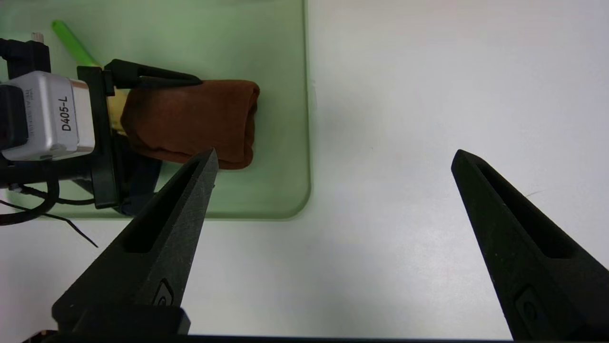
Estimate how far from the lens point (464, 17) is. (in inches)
11.3 in.
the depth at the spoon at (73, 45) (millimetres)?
345 mm.
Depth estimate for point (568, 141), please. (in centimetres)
27.4 cm.
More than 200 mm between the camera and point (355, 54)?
Yes.
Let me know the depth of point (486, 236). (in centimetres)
9.5 cm.
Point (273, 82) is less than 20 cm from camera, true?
No.
